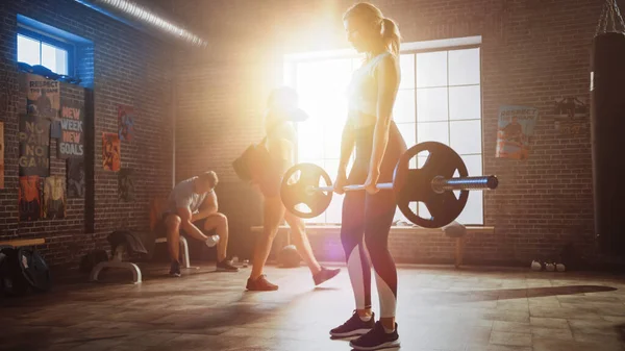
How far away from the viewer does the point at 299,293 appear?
4.66 m

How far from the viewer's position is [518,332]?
318 cm

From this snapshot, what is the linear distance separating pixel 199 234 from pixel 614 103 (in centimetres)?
437

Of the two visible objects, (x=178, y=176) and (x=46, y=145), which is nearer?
(x=46, y=145)

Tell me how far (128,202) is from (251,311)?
435 centimetres

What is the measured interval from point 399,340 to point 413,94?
4.92m

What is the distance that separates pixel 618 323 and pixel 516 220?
328cm

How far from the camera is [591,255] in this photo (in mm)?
6332

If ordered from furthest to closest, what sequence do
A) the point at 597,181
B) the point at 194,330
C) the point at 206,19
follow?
the point at 206,19 → the point at 597,181 → the point at 194,330

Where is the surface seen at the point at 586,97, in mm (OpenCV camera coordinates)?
(3290, -936, 6402)

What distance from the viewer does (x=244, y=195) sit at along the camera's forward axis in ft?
25.0

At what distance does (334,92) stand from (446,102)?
1.61m

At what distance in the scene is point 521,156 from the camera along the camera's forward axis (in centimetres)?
665

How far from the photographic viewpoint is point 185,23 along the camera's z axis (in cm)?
720

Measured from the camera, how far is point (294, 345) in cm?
289

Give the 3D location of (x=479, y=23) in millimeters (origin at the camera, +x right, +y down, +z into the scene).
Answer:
(2137, -1944, 6828)

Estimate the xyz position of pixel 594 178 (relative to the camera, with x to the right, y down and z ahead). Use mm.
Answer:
(2133, 24, 4043)

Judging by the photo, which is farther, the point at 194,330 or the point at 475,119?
the point at 475,119

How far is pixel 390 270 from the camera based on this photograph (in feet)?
8.85

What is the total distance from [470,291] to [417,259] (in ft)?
7.21

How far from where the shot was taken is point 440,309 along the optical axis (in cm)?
391

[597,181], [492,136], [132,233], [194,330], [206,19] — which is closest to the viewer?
[194,330]

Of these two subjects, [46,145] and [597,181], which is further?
[46,145]
